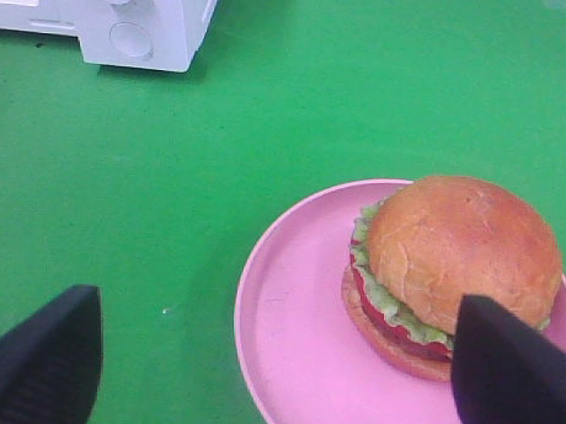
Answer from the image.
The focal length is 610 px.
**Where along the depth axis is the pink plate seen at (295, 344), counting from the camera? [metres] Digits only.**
0.384

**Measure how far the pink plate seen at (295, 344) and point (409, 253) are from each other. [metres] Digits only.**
0.101

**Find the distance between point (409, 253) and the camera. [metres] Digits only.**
0.327

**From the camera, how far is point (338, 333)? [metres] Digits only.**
0.389

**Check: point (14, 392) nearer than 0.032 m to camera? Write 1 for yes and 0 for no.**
0

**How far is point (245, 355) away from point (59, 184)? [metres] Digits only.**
0.204

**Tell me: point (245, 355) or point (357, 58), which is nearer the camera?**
point (245, 355)

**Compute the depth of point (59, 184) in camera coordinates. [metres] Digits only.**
0.461

